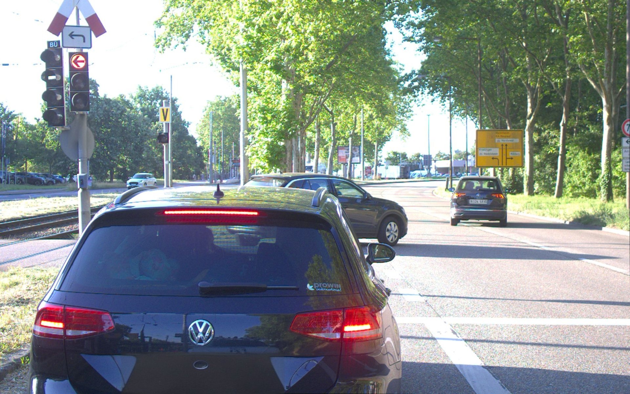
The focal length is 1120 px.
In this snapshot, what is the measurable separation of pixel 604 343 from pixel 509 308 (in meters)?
2.76

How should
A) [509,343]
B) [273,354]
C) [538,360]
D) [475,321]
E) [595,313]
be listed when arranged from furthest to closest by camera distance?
[595,313] → [475,321] → [509,343] → [538,360] → [273,354]

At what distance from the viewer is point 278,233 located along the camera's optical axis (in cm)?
502

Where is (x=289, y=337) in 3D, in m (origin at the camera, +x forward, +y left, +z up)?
(4.75, 0.10, -0.60)

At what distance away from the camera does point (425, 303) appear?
530 inches

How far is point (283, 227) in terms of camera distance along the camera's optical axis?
493 centimetres

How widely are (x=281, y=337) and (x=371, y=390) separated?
493mm

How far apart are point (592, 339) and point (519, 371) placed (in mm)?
2123

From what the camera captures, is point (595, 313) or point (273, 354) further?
point (595, 313)

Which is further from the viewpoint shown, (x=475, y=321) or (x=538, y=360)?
(x=475, y=321)

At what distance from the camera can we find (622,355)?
32.3ft

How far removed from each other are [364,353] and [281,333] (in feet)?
1.26

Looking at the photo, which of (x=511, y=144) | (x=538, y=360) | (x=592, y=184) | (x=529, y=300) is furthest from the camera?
(x=592, y=184)

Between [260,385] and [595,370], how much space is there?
5028 mm

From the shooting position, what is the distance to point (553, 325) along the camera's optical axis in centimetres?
1172

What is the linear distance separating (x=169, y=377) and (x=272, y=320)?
49 cm

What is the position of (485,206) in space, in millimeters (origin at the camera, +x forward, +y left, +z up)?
(34974, -5364, -415)

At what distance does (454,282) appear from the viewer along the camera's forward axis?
639 inches

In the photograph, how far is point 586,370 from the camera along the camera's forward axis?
8954 mm

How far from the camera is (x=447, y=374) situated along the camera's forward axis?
8.78 m

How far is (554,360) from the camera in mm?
9460

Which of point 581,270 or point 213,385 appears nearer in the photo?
point 213,385

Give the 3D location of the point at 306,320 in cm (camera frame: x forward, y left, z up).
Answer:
(477, 3, -54)
